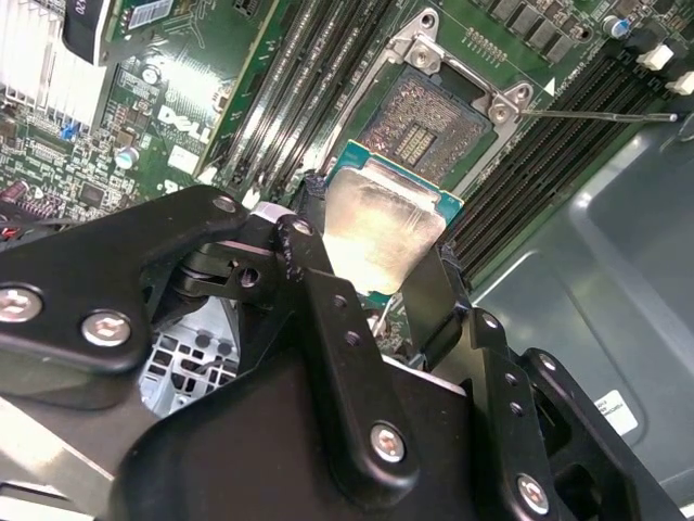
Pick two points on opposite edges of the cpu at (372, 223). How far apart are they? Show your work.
Actual size ≈ 4.0 cm
Edges: (326, 196), (424, 254)
Apparent size = √((424 − 326)² + (254 − 196)²) = 114 px
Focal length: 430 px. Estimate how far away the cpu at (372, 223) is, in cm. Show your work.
Depth = focal length × actual size ÷ apparent size = 430 × 4.0 ÷ 114 = 15.1 cm
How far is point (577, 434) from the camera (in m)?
0.095
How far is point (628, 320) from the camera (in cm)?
17.6
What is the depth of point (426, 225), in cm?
14.5
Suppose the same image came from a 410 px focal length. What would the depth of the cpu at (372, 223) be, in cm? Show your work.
Depth = focal length × actual size ÷ apparent size = 410 × 4.0 ÷ 114 = 14.4 cm
